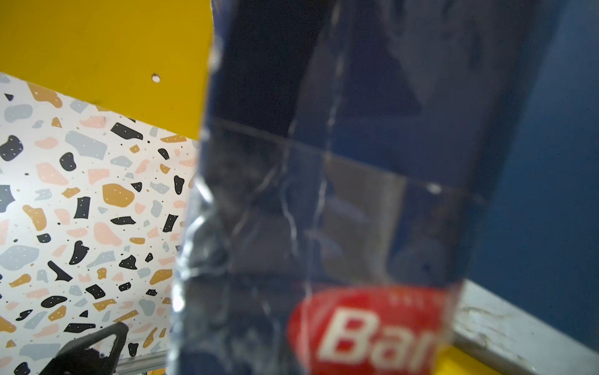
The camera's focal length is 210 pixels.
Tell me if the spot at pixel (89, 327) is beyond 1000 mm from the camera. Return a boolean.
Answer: False
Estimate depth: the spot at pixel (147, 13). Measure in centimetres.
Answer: It's 16 cm away.
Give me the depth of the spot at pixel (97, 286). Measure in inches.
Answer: It's roughly 22 in from the lens.
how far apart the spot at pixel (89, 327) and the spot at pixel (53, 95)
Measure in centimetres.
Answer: It comes to 55 cm.
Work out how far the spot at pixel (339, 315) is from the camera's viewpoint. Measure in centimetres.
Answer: The spot at pixel (339, 315) sits about 8 cm away.
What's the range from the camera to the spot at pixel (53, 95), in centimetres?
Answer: The spot at pixel (53, 95) sits about 42 cm away.
